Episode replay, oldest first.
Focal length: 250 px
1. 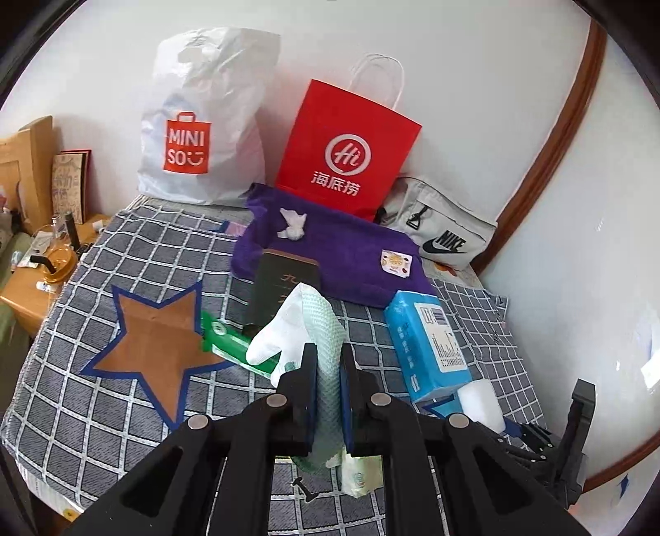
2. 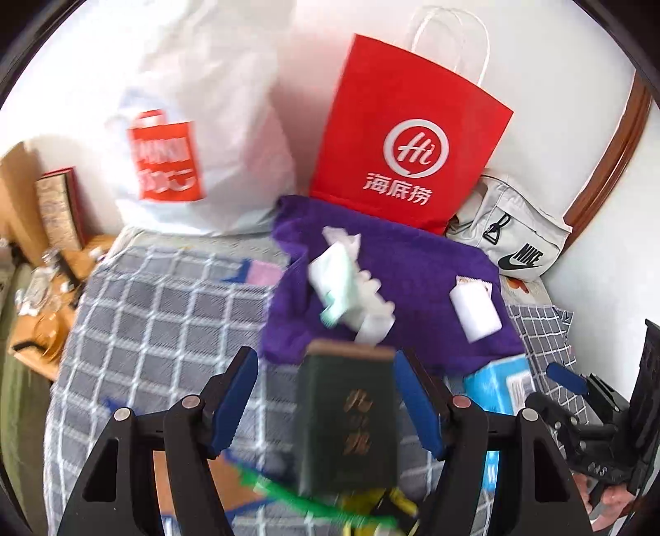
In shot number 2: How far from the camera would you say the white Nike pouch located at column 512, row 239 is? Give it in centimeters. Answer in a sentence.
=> The depth is 36.3 centimeters.
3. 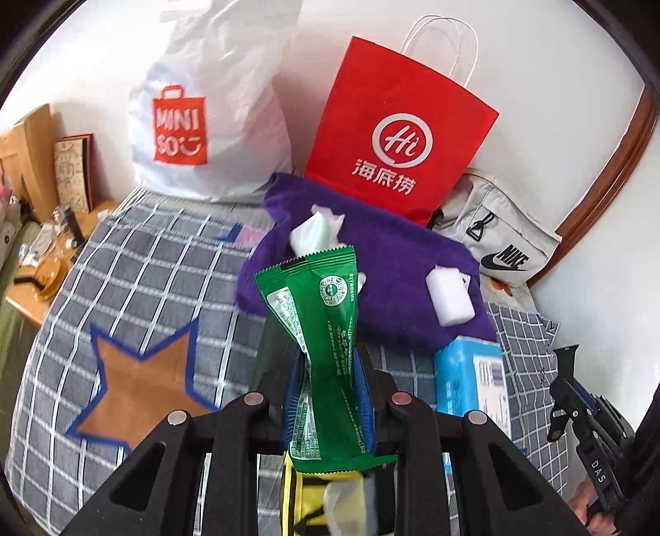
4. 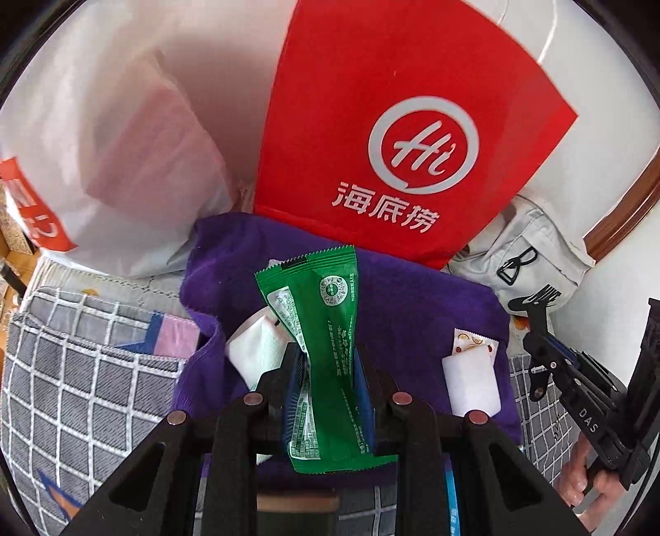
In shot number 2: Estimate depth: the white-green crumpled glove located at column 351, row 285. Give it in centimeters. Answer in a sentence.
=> The white-green crumpled glove located at column 351, row 285 sits about 23.0 centimeters away.
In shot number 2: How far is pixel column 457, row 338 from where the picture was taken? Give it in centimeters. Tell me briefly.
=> Somewhere near 30.1 centimeters.
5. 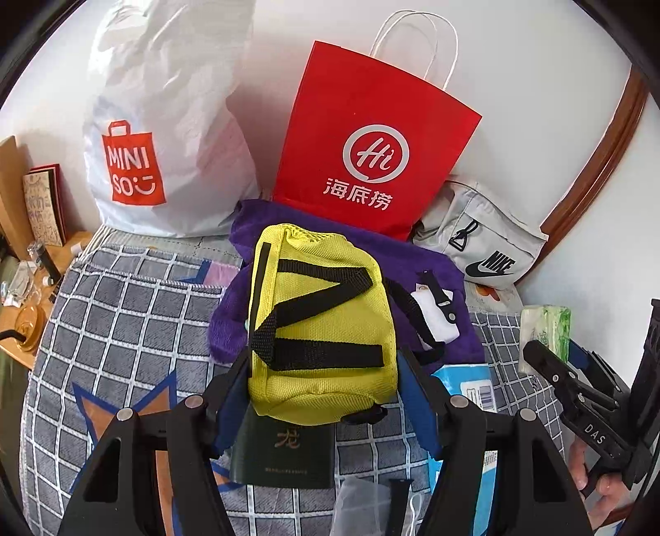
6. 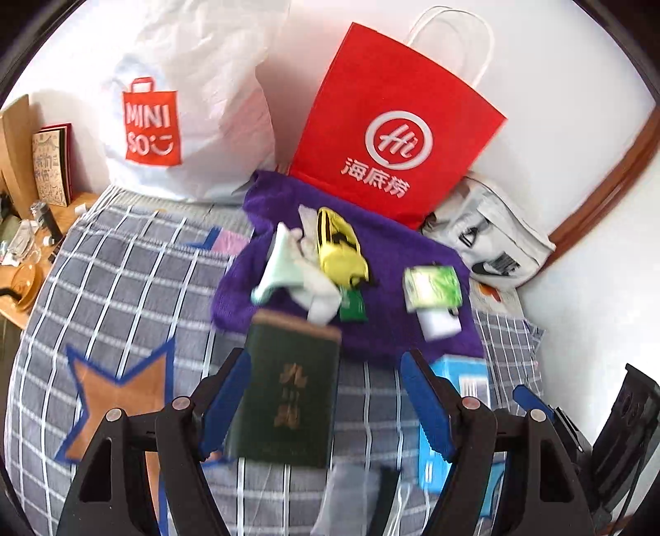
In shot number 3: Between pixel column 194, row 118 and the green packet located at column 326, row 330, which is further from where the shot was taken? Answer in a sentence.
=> It's pixel column 194, row 118.
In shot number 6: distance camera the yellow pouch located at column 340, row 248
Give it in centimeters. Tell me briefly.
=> Roughly 25.7 centimeters.
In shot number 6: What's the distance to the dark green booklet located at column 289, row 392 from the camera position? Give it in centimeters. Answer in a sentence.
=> It's roughly 17.3 centimeters from the lens.
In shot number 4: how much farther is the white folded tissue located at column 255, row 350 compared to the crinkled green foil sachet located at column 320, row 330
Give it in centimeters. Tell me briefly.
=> Around 3.3 centimeters, I think.
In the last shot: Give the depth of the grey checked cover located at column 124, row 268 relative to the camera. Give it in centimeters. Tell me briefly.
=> Close to 21.5 centimeters.
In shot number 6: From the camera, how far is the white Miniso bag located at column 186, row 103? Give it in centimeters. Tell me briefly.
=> Somewhere near 15.2 centimeters.
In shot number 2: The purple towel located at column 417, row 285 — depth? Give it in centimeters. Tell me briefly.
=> Approximately 34.0 centimeters.
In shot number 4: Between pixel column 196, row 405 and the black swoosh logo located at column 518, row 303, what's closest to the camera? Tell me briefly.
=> pixel column 196, row 405
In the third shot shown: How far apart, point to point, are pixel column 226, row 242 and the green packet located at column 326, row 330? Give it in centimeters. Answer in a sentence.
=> My estimate is 23.6 centimeters.
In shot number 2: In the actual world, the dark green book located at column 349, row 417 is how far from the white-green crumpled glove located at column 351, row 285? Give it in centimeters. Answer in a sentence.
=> It's about 11.5 centimeters.
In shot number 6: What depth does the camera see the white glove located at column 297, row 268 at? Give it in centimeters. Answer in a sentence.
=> It's roughly 24.0 centimeters from the lens.
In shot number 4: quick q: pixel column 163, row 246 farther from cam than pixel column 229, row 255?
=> no
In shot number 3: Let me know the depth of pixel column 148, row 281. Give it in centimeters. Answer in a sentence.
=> It's about 23.5 centimeters away.
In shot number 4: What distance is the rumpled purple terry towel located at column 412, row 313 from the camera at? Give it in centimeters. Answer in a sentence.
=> The depth is 26.5 centimeters.
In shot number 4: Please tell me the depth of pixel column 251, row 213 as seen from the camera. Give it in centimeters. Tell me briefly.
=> Maybe 22.2 centimeters.
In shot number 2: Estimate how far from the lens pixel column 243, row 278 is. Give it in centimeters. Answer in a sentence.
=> The depth is 28.1 centimeters.
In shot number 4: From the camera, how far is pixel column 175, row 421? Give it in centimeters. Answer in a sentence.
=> The camera is 6.1 centimeters from pixel column 175, row 421.
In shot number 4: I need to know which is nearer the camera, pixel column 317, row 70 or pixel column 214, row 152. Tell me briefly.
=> Pixel column 317, row 70.
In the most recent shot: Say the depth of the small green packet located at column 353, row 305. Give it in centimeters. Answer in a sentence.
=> It's 28.3 centimeters away.
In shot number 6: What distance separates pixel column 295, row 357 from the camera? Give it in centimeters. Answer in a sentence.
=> It's about 18.9 centimeters away.
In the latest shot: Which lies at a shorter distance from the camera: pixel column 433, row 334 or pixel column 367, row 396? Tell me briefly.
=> Should be pixel column 367, row 396.
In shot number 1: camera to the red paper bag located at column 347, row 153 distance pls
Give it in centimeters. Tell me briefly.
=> Somewhere near 42.4 centimeters.
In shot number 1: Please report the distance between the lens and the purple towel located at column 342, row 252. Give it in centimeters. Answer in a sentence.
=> Its depth is about 47.0 centimeters.
